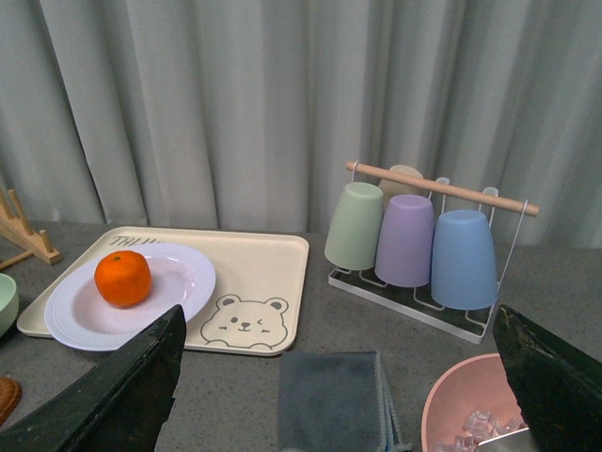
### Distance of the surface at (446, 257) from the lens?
about 18 inches

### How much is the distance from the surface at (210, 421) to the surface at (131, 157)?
about 20 inches

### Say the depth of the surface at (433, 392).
about 12 inches

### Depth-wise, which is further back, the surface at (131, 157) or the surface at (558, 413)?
the surface at (131, 157)

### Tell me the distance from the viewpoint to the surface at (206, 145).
about 26 inches

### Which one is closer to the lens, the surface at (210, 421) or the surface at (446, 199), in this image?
the surface at (210, 421)

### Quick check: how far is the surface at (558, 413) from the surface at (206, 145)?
about 26 inches

